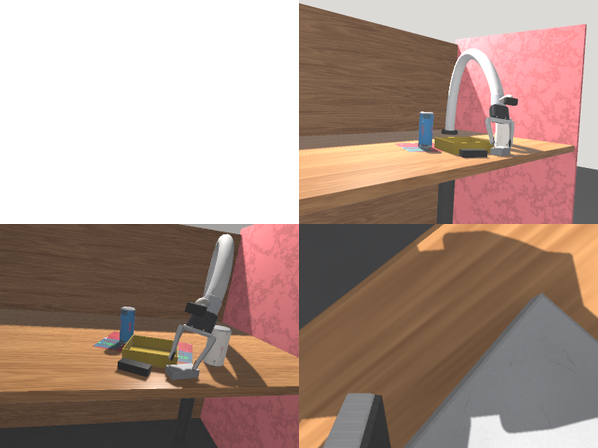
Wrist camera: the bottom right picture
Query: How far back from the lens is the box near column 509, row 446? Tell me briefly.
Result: Approximately 15.4 cm.
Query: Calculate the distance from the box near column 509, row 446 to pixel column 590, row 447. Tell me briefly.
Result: Around 2.2 cm.
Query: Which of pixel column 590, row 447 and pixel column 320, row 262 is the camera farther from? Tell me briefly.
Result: Pixel column 320, row 262 is deeper.
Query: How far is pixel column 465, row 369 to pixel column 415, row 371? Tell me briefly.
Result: 1.5 cm or so.
